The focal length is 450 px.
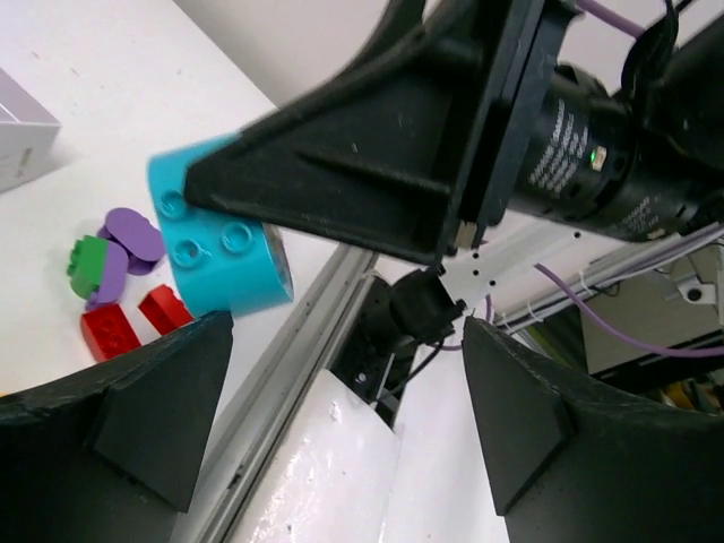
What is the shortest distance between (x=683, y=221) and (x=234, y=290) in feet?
0.636

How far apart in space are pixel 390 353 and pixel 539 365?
1.653ft

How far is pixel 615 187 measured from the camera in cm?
17.6

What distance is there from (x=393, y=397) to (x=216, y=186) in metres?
0.504

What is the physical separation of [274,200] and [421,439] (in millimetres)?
524

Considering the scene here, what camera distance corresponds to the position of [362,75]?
12.7cm

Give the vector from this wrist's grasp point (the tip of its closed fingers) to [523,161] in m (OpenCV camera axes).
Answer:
(0.064, -0.058, 0.009)

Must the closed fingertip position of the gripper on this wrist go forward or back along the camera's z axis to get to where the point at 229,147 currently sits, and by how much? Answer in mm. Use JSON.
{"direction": "back", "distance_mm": 22}

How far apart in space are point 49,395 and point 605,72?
72.9 centimetres

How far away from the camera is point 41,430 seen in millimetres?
63

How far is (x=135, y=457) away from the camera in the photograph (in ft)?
0.290

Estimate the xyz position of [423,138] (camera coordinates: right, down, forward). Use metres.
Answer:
(0.019, -0.043, 0.140)

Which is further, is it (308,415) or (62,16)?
(62,16)

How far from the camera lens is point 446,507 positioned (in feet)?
1.834

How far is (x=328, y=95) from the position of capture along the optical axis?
0.416 feet

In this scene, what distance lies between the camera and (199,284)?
0.451 feet

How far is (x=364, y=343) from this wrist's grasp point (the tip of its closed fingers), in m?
0.443

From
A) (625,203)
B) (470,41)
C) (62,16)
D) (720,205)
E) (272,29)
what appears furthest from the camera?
(272,29)

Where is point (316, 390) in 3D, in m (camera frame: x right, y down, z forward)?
(-0.052, 0.130, 0.502)

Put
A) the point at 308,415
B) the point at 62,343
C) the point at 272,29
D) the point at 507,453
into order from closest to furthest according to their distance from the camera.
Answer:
1. the point at 507,453
2. the point at 62,343
3. the point at 308,415
4. the point at 272,29

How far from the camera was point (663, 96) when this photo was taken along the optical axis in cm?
16.1

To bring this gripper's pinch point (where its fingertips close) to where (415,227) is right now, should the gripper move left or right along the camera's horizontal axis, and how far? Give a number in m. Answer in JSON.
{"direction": "right", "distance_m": 0.024}

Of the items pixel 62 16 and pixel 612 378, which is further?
pixel 612 378

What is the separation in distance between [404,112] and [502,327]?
2.515ft

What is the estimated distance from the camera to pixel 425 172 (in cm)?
14.3

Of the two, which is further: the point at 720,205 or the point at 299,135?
the point at 720,205

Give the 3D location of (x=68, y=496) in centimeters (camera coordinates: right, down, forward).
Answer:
(-4.6, 3.5, 6.9)
